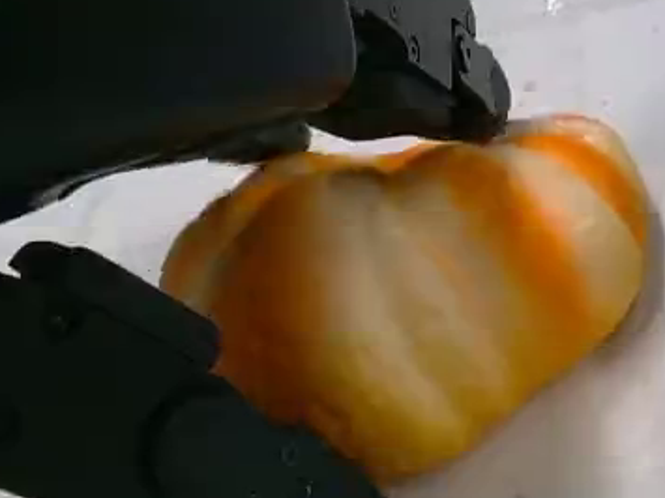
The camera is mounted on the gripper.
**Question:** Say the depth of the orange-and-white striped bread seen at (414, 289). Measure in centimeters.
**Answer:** approximately 12.9 centimeters

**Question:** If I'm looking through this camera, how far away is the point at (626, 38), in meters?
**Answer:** approximately 0.227 meters

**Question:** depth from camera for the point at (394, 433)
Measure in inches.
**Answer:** approximately 4.9 inches

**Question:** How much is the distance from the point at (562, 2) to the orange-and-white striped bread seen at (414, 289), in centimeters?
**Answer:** approximately 17.5 centimeters

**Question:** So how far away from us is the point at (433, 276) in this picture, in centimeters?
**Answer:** approximately 13.0 centimeters

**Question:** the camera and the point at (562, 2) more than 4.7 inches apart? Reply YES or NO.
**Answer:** YES

